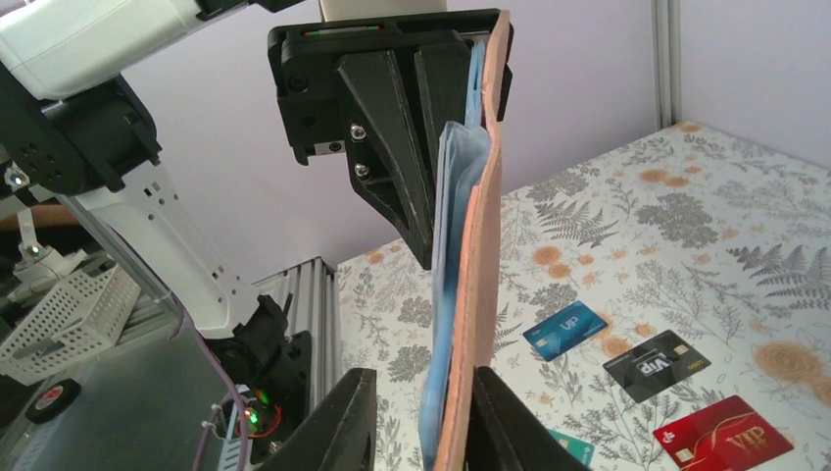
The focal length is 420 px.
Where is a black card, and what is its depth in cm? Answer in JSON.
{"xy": [664, 360], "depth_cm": 42.5}
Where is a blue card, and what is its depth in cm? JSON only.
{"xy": [555, 336], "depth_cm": 49.6}
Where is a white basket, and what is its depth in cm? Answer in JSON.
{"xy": [53, 343], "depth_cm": 79.7}
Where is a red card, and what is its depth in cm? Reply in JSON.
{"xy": [722, 439], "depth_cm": 35.2}
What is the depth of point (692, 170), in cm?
65.3
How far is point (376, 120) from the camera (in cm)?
14.4
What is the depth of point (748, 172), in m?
0.606
